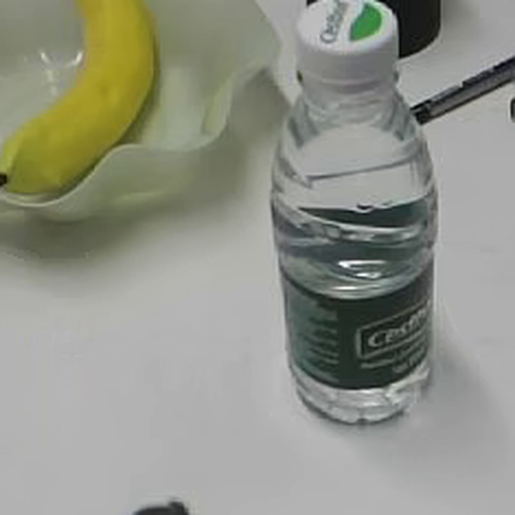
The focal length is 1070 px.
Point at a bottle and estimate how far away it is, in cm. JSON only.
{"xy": [353, 169], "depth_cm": 34.3}
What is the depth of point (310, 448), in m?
0.424
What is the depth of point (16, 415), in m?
0.438
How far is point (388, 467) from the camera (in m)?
0.418
